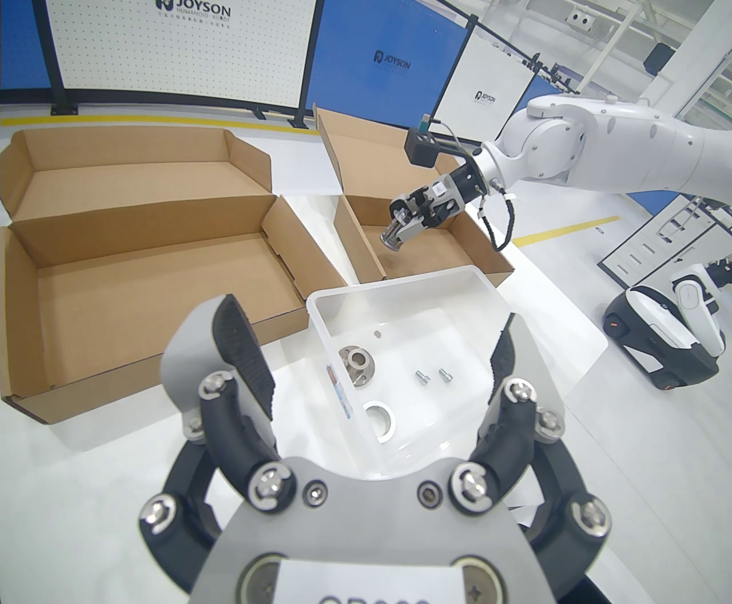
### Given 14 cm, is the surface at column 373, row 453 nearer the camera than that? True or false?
false

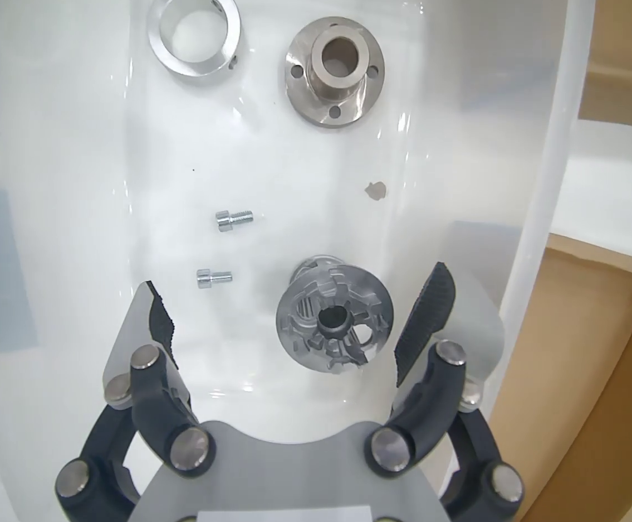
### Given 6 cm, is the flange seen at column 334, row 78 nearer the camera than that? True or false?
false

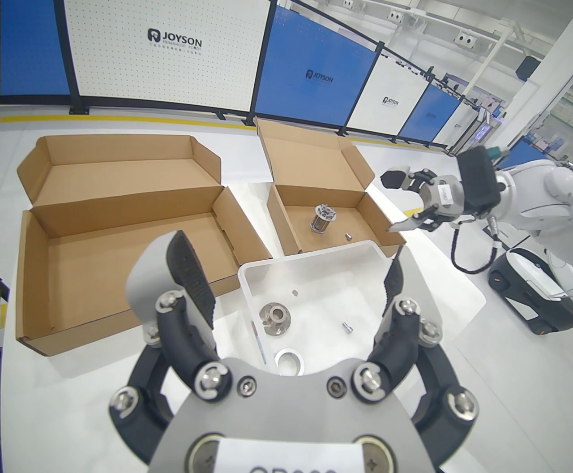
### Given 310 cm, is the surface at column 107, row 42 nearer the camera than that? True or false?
true

